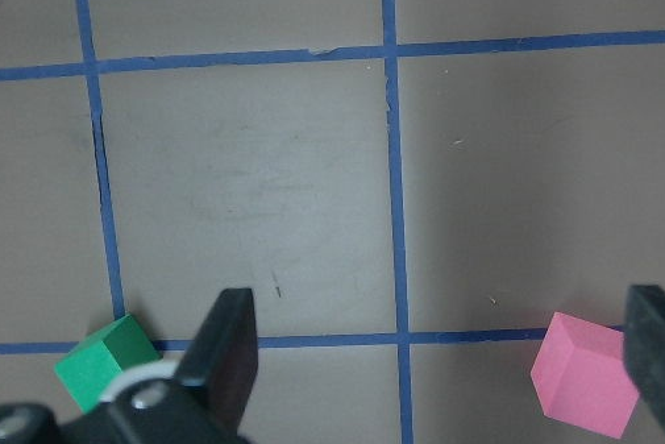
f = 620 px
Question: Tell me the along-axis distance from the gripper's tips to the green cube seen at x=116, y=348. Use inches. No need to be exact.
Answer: 12 in

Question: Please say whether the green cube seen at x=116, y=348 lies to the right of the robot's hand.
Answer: no

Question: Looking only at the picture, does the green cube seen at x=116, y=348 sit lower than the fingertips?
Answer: yes

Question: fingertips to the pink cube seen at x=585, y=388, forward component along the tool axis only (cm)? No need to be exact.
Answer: 26 cm

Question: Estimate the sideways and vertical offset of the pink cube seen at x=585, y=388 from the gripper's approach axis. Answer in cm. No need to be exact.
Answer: right: 12 cm / down: 19 cm

